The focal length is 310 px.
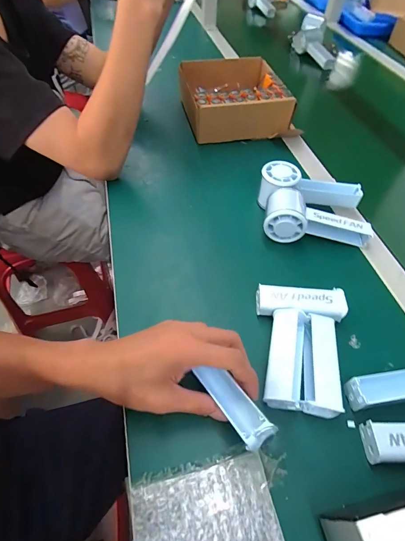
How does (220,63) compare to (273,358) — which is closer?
(273,358)

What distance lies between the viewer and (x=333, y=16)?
108.4 cm

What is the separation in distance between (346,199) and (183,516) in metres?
0.446

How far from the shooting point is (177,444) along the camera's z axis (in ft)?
0.961

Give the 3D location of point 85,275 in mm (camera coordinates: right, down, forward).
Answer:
(-433, 18, 1164)

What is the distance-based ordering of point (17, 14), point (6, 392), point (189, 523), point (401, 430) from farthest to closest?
point (17, 14)
point (6, 392)
point (401, 430)
point (189, 523)

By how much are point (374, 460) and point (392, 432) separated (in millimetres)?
30

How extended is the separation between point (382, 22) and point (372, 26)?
2.8 cm

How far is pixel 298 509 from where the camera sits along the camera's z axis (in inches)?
10.47

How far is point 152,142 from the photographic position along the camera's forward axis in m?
0.619

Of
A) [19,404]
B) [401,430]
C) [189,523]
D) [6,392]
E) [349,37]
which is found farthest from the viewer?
[349,37]

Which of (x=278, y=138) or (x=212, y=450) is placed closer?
(x=212, y=450)

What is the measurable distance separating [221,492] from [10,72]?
544 mm

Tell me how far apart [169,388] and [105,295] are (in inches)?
36.60

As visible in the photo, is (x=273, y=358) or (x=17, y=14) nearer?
(x=273, y=358)

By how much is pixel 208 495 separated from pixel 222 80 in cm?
76.2

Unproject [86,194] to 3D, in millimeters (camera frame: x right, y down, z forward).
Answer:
(-290, -192, 785)

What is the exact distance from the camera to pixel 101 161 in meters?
0.473

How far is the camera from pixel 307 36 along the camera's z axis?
898 millimetres

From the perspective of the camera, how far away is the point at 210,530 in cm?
25.3

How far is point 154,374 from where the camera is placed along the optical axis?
0.261 m

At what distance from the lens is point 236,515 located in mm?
260

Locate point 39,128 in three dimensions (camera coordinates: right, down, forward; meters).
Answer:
(-0.228, -0.199, 0.439)
